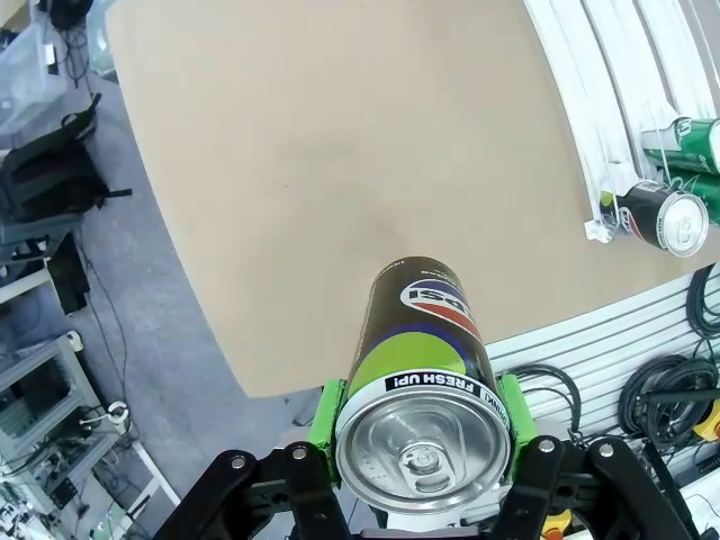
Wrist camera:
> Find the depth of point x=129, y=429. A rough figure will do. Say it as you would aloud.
seventy-three inches
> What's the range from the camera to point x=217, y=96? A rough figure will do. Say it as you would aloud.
seventeen inches
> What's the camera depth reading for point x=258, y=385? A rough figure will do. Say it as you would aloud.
twenty-one inches
